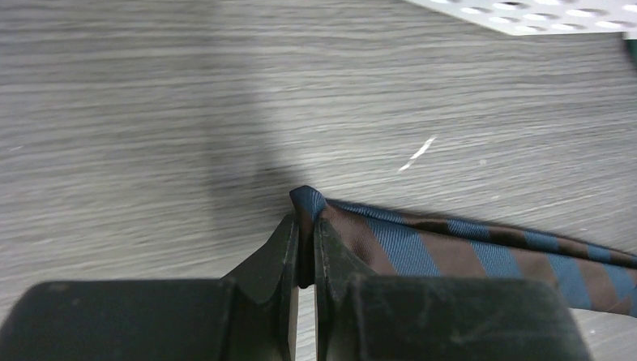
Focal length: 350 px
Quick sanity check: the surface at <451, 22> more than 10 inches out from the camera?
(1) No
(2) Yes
1
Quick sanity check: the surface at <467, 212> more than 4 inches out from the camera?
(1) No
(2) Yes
2
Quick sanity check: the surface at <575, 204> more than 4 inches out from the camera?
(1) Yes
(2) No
1
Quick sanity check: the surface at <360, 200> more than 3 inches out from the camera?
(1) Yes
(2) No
1
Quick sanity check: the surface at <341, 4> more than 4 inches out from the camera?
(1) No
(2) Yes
2
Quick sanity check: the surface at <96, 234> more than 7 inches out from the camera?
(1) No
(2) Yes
1
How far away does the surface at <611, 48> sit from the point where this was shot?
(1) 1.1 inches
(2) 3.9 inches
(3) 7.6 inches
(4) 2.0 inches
3
